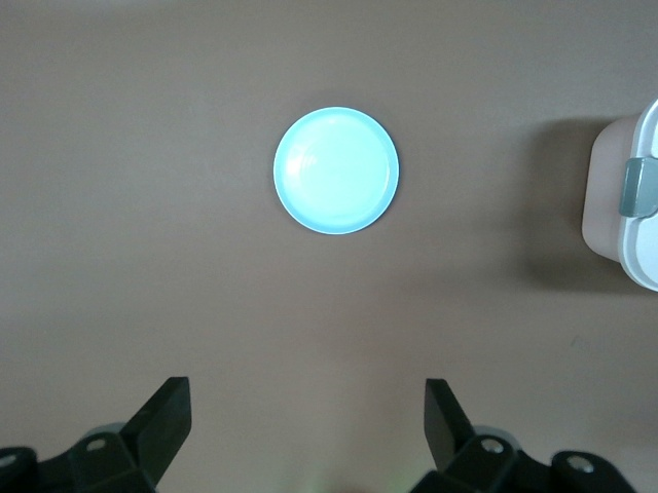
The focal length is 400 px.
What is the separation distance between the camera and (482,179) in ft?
1.945

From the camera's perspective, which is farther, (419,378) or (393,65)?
(419,378)

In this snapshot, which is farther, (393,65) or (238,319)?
(238,319)

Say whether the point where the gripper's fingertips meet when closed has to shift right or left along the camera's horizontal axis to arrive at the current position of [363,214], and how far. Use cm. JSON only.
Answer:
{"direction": "right", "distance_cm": 5.8}

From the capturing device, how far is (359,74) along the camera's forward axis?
580mm

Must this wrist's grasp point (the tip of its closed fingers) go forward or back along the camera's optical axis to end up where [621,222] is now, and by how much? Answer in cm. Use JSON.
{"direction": "forward", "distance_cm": 28.9}

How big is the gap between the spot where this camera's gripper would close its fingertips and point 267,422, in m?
0.577

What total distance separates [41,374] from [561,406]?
0.887 m

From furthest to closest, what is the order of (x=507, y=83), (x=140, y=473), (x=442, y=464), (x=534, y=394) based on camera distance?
(x=534, y=394) → (x=507, y=83) → (x=442, y=464) → (x=140, y=473)

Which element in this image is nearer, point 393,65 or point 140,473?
point 140,473

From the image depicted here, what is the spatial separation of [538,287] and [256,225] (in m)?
0.449

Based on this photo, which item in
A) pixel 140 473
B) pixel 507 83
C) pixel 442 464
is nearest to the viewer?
pixel 140 473

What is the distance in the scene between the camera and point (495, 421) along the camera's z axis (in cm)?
65.5

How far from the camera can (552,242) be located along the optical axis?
60.2 centimetres

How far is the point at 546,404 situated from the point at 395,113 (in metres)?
0.524

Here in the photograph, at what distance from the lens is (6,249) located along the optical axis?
66.0 cm

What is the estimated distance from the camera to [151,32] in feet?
1.932

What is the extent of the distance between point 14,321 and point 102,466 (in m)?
0.768

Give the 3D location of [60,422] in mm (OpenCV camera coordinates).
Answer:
(-488, 308, 708)

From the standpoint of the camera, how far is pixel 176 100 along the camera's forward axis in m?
0.603

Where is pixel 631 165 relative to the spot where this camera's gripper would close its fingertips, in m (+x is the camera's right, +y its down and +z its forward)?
(0.342, -0.156, 0.273)

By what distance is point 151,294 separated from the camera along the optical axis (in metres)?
0.657

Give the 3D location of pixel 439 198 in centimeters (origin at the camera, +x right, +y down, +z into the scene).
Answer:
(16.2, -7.9, 60.2)

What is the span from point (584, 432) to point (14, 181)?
3.332ft

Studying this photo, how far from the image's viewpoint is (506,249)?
608 mm

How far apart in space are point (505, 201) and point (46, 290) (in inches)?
29.88

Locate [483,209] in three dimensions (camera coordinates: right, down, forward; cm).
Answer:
(22.9, -6.3, 60.0)
